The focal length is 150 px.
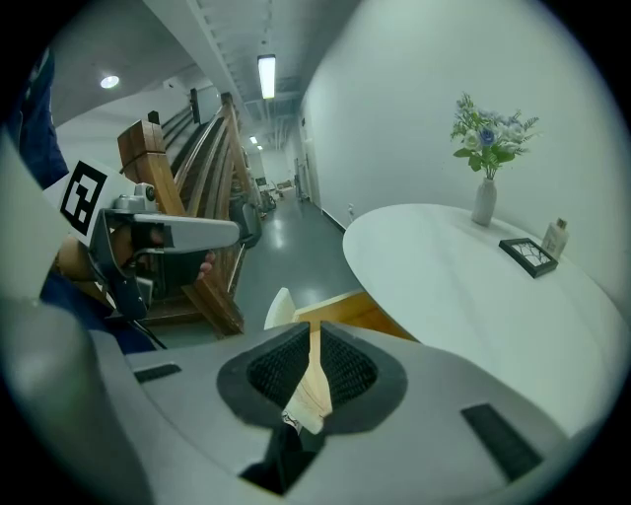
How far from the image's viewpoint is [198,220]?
0.11m

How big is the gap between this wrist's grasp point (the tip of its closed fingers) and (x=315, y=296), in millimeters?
1060

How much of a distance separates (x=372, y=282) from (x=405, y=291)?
0.157 ft

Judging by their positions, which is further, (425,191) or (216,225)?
(425,191)

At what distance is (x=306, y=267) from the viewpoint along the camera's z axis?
1.44 meters

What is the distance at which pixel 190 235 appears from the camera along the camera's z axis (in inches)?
4.26

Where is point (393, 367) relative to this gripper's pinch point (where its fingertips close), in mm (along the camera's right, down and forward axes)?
(41, -2, -56)

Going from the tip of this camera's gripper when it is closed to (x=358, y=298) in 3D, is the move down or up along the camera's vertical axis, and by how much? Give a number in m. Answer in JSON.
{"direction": "down", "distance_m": 0.066}

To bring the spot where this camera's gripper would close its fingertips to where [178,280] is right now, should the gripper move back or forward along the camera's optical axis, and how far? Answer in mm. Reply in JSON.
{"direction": "forward", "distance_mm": 26}

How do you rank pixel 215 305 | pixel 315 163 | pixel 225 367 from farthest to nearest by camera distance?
pixel 315 163, pixel 215 305, pixel 225 367

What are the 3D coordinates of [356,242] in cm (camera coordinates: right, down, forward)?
(8.5, -1.7, 30.4)

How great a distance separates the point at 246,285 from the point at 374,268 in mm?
1338

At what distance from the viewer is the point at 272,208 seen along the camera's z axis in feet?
11.43

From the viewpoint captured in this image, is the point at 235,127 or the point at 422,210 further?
the point at 235,127

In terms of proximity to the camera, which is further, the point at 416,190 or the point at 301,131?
the point at 301,131

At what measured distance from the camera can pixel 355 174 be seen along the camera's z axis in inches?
48.20

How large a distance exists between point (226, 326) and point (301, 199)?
3.34 m

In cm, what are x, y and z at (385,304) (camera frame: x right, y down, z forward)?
(8.7, 6.7, 16.9)

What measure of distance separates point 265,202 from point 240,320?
2.96 m

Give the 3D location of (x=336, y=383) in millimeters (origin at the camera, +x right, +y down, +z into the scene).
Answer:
(14, 90, 81)

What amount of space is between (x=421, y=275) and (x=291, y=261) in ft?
4.66

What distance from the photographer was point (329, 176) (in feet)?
6.07

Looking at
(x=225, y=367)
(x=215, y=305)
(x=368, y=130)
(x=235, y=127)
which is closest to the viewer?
(x=225, y=367)

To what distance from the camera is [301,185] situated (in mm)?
3536

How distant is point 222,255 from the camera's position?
1196mm

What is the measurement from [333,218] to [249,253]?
1.26 metres

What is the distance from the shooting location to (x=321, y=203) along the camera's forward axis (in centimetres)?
259.8
